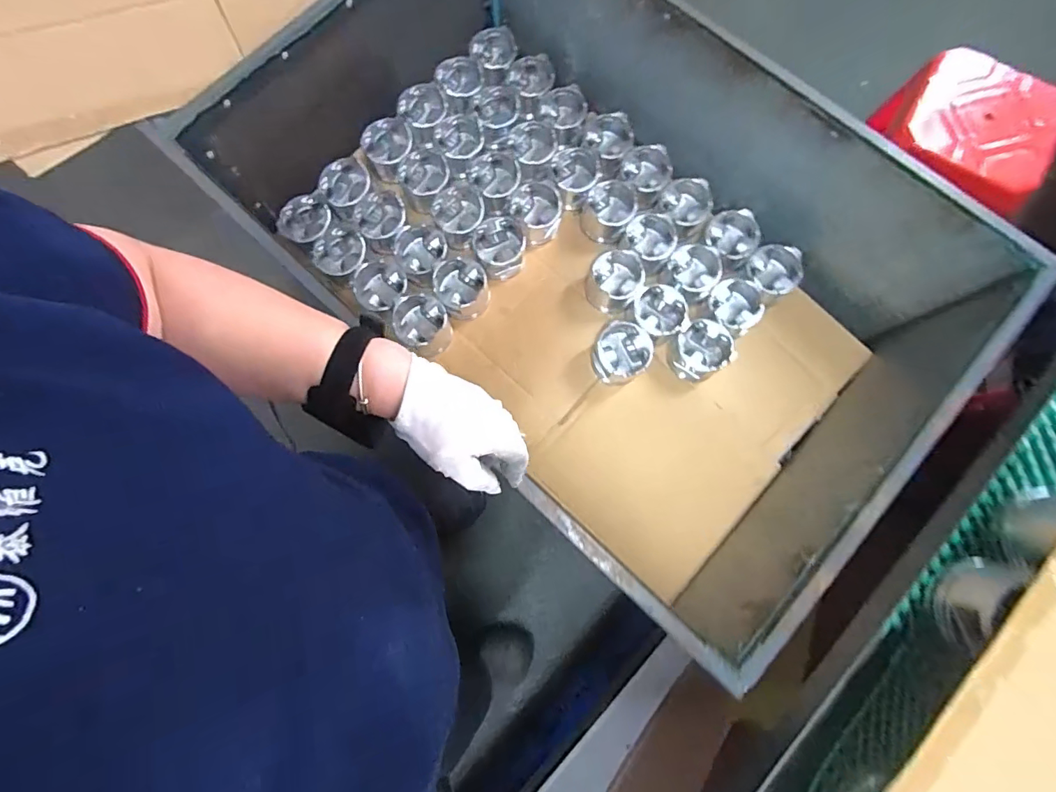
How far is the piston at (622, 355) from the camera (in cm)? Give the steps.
Opposite edges: (619, 319), (619, 384)
True size ~ 12.3 cm
Size in pixels = 384 - 319 = 65 px
Focal length ~ 470 px
Distance from the camera = focal length * true size / size in pixels = 470 * 12.3 / 65 = 88.9 cm
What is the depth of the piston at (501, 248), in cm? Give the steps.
Opposite edges: (498, 216), (498, 280)
True size ~ 12.8 cm
Size in pixels = 280 - 216 = 64 px
Distance from the camera = focal length * true size / size in pixels = 470 * 12.8 / 64 = 94.0 cm
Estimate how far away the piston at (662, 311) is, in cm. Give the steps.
Opposite edges: (641, 292), (679, 331)
True size ~ 10.6 cm
Size in pixels = sqrt((679 - 641)**2 + (331 - 292)**2) = 54 px
Distance from the camera = focal length * true size / size in pixels = 470 * 10.6 / 54 = 92.3 cm
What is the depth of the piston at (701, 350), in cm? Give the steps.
Opposite edges: (676, 375), (725, 328)
True size ~ 13.3 cm
Size in pixels = sqrt((725 - 676)**2 + (375 - 328)**2) = 68 px
Distance from the camera = focal length * true size / size in pixels = 470 * 13.3 / 68 = 91.9 cm
